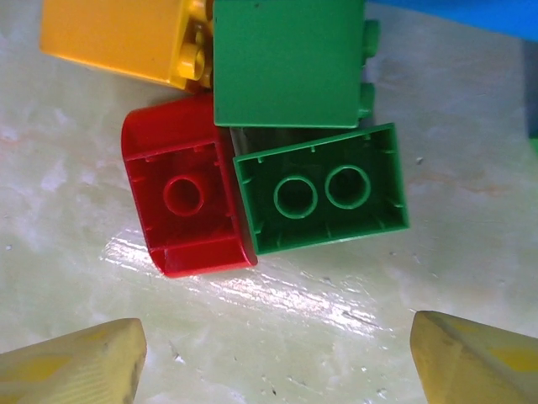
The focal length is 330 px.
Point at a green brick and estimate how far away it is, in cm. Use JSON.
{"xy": [319, 189], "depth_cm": 10.2}
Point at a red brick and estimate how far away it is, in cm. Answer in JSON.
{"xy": [187, 202], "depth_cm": 10.7}
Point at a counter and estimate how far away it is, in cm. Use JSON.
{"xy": [353, 320], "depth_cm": 13.0}
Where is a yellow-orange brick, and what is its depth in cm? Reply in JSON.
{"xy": [118, 37], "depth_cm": 8.7}
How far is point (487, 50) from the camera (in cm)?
10.6
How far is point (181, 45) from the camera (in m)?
0.088
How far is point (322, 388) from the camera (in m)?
0.137
